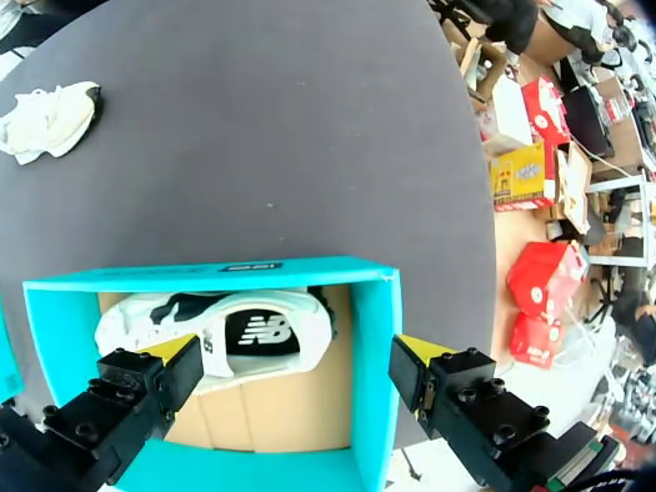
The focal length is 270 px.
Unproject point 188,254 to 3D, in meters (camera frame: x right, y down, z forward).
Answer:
(-0.170, 0.011, 0.290)

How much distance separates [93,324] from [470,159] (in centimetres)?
59.5

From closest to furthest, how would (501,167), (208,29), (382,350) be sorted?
(382,350), (208,29), (501,167)

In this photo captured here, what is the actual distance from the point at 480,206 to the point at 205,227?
0.379m

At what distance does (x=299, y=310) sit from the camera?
0.215 m

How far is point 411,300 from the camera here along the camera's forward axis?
1.081 ft

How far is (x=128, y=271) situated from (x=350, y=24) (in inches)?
18.87

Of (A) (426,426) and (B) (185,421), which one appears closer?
(A) (426,426)

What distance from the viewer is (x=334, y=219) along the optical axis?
31.3 cm

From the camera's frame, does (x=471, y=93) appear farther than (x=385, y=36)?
Yes

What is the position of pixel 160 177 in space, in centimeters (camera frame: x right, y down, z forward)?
(-21.4, -8.8, 28.3)

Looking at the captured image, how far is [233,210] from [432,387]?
0.282m

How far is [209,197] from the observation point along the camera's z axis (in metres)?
0.293

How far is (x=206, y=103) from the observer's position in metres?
0.289

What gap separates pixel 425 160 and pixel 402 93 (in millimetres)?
105

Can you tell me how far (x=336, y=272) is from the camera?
6.84 inches

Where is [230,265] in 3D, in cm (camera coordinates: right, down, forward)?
(-10.5, 2.1, 27.1)

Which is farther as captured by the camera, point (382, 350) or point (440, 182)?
point (440, 182)

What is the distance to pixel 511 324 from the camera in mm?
1201

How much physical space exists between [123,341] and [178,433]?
21.0 centimetres

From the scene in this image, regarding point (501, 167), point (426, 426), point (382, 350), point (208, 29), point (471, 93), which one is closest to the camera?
point (426, 426)

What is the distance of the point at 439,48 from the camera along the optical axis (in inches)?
13.19

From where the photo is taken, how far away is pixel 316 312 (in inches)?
8.79
